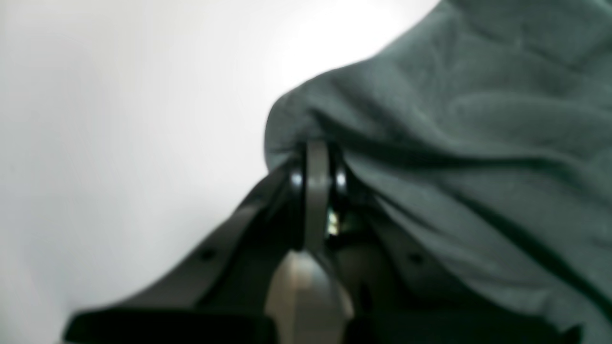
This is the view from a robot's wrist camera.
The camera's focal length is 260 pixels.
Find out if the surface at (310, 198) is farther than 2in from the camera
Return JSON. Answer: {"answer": true}
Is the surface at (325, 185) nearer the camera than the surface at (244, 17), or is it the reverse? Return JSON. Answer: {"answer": "surface at (325, 185)"}
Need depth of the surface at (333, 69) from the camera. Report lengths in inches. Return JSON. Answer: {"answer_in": 4}
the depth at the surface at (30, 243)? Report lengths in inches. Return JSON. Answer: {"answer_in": 5}
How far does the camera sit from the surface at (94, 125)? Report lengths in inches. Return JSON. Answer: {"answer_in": 5}
